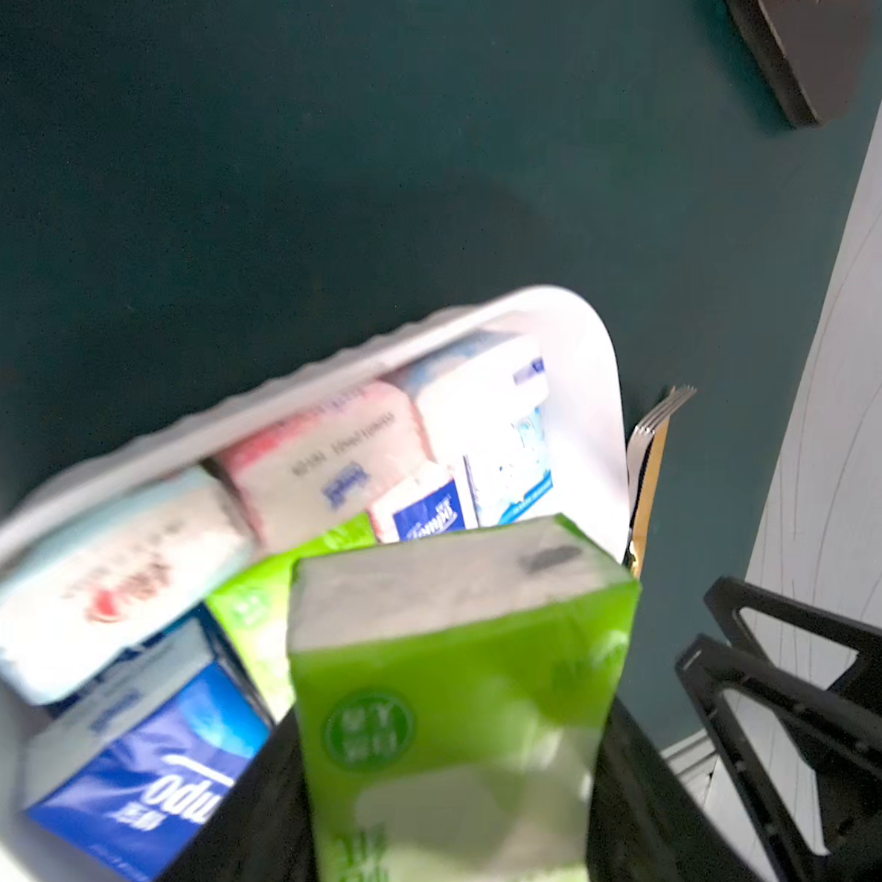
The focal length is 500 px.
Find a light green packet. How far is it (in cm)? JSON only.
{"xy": [447, 658], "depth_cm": 6.3}
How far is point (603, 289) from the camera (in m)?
0.292
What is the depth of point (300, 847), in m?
0.068
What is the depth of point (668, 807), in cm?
6.7
